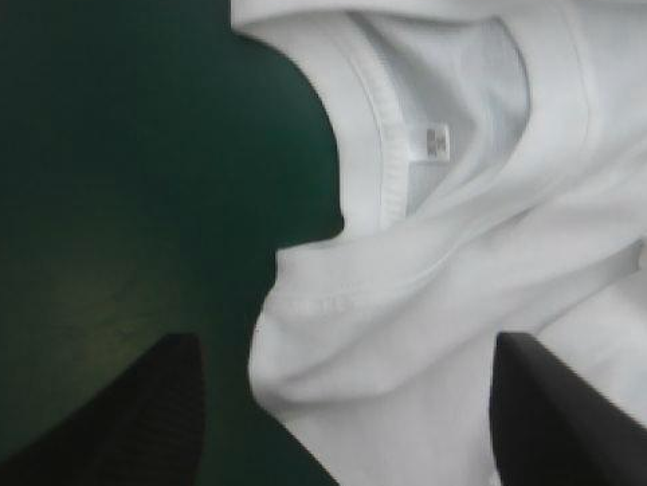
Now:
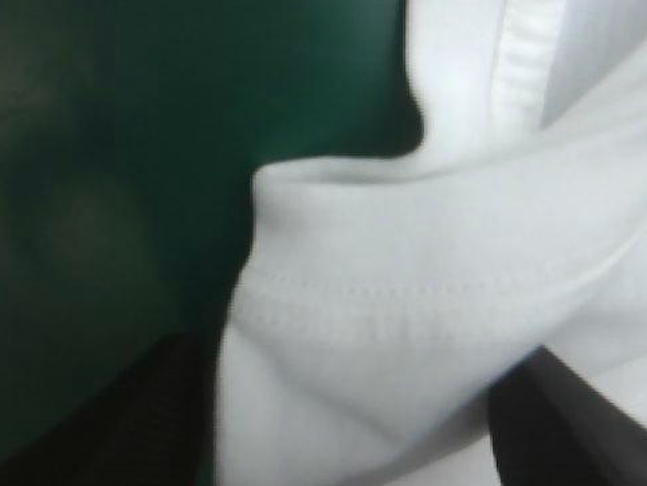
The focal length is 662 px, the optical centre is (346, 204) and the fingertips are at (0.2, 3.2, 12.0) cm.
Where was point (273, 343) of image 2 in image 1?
[280, 315]
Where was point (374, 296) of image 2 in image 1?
[322, 290]
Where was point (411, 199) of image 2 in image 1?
[340, 252]
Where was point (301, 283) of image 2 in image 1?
[293, 290]
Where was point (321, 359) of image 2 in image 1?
[300, 319]
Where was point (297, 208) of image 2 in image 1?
[290, 261]
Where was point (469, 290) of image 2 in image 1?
[360, 284]
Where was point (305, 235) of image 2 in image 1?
[296, 272]
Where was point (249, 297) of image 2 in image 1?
[271, 299]
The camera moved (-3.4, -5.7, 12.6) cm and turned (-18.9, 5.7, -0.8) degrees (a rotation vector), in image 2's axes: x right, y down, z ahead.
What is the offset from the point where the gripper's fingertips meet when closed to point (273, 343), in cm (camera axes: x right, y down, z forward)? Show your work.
In image 1: (280, 315)
Lens distortion: small
Corrected for the turn = (280, 315) rotated by (18.9, -5.7, 0.8) degrees = (212, 93)
Parallax in y = 93 - 343 = -250 px
Pixels from centre = 93 - 204 = -111 px
Depth = (focal length × move down - pixels from centre × move ahead) / parallax = (662 × (-5.7) - (-111) × 12.6) / (-250) = (-3773.4 - (-1398.6)) / (-250) = -2374.8 / (-250) = 9.5 cm
Right of the camera = (x - centre x) × depth / focal length = (273 - 346) × 9.5 / 662 = -1.0 cm
Down from the camera = (y - centre y) × depth / focal length = (343 - 204) × 9.5 / 662 = 2.0 cm
From the fingertips = (right, down, depth) - fingertips = (-1.0, 2.0, 9.5) - (0.2, 3.2, 12.0) = (-1.2, -1.2, -2.5) cm
Between the fingers? no
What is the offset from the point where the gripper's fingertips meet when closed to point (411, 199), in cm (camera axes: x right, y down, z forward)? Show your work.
In image 1: (340, 252)
Lens distortion: small
Corrected for the turn = (340, 252) rotated by (18.9, -5.7, 0.8) degrees = (273, 29)
Parallax in y = 29 - 199 = -170 px
Pixels from centre = 29 - 204 = -175 px
Depth = (focal length × move down - pixels from centre × move ahead) / parallax = (662 × (-5.7) - (-175) × 12.6) / (-170) = (-3773.4 - (-2205)) / (-170) = -1568.4 / (-170) = 9.2 cm
Right of the camera = (x - centre x) × depth / focal length = (411 - 346) × 9.2 / 662 = 0.9 cm
Down from the camera = (y - centre y) × depth / focal length = (199 - 204) × 9.2 / 662 = -0.1 cm
From the fingertips = (right, down, depth) - fingertips = (0.9, -0.1, 9.2) - (0.2, 3.2, 12.0) = (0.7, -3.3, -2.8) cm
Between the fingers? no
